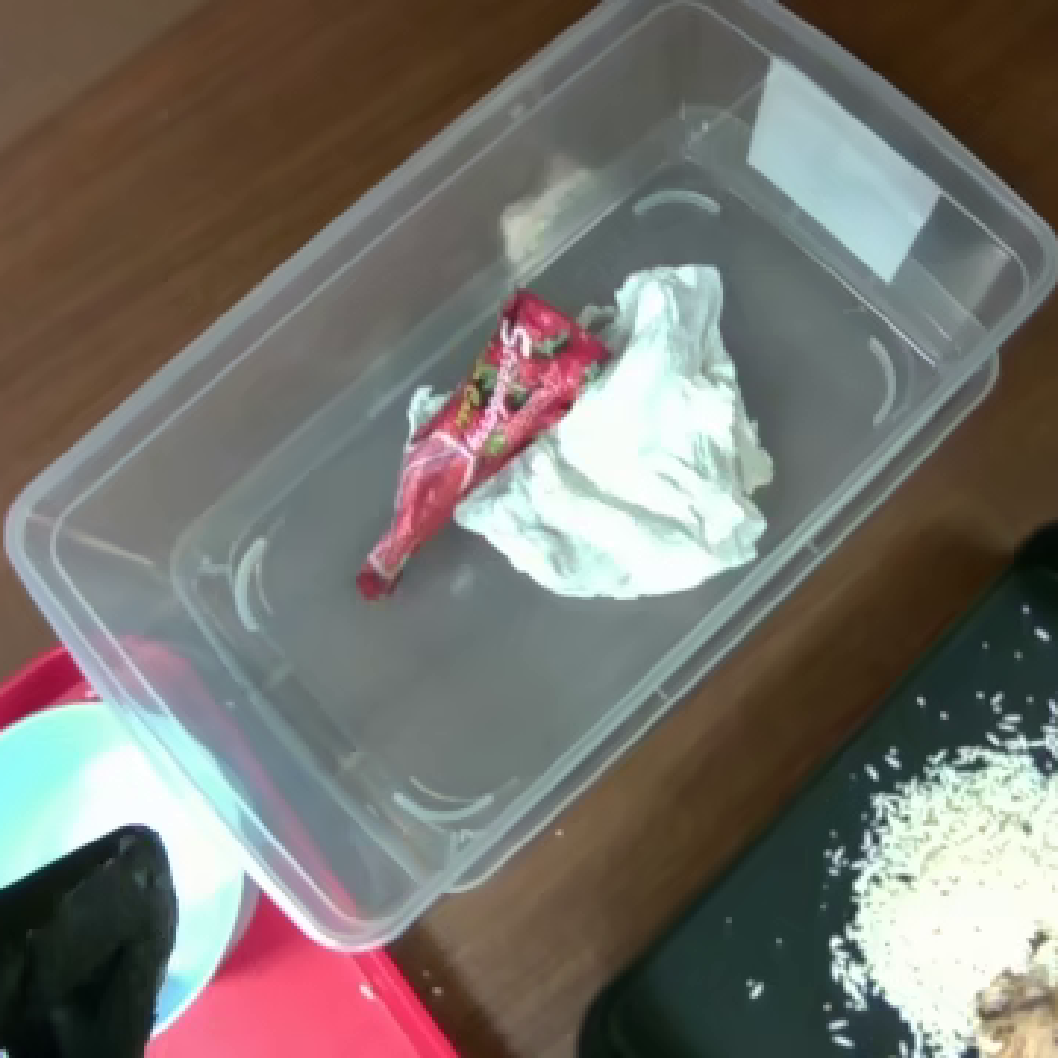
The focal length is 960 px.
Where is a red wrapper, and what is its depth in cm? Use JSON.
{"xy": [536, 365], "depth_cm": 38.0}
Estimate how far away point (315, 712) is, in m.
0.385
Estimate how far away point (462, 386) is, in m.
0.387
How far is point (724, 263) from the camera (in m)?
0.429
